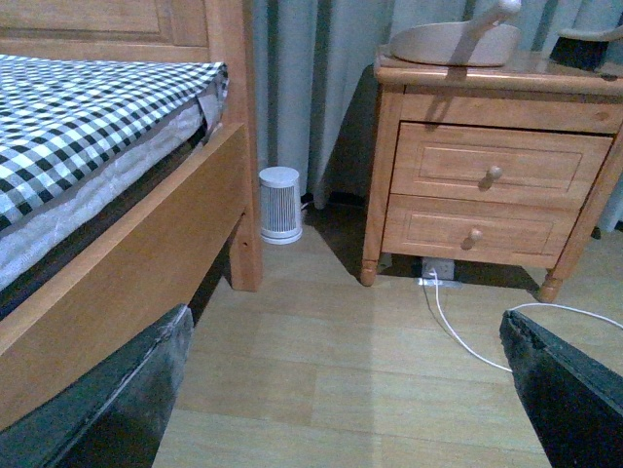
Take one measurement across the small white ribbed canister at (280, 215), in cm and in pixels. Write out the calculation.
Physical span: about 20.3 cm
Opposite edges: (279, 166), (282, 243)
Span in the image = sqrt((282 - 279)^2 + (243 - 166)^2) = 77 px
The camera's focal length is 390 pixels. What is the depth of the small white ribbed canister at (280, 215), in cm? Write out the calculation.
Distance = focal length * physical span / span in the image = 390 * 20.3 / 77 = 102.8 cm
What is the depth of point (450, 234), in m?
0.820
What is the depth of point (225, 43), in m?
0.622
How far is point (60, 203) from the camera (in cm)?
29.6
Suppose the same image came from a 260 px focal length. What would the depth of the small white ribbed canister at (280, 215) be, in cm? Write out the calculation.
Distance = focal length * physical span / span in the image = 260 * 20.3 / 77 = 68.5 cm
